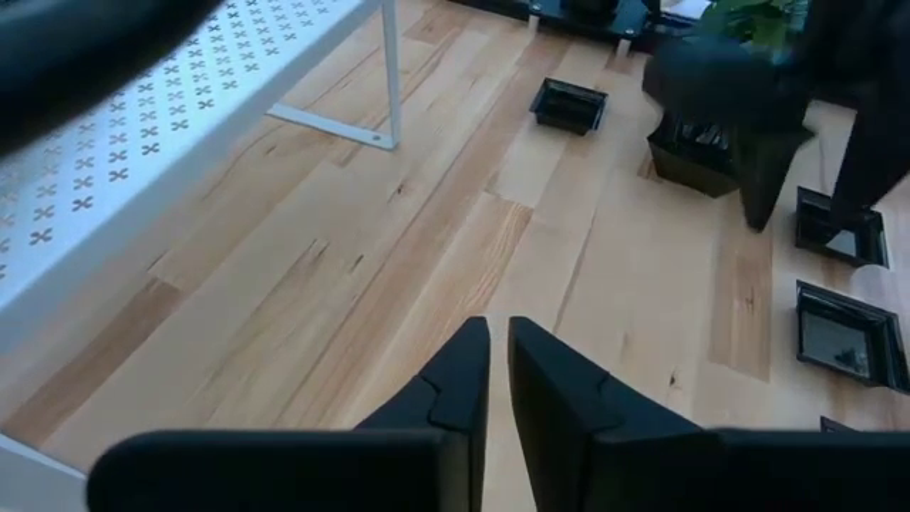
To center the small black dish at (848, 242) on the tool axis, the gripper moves 28.8 cm right and 5.1 cm down.
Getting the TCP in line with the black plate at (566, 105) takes 8.9 cm right and 4.5 cm up.
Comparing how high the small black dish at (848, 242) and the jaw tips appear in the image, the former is higher.
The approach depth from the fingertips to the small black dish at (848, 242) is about 23.7 cm.
